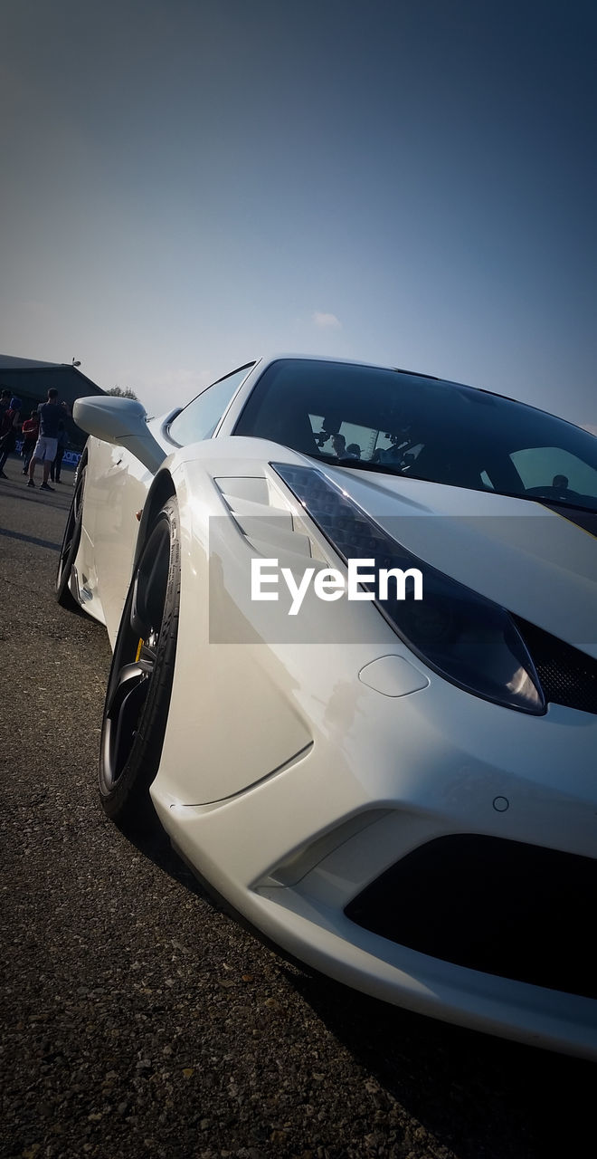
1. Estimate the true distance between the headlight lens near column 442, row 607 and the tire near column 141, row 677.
0.81 meters
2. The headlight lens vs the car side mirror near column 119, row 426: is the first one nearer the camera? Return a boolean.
true
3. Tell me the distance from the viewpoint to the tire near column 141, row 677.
1.92 meters
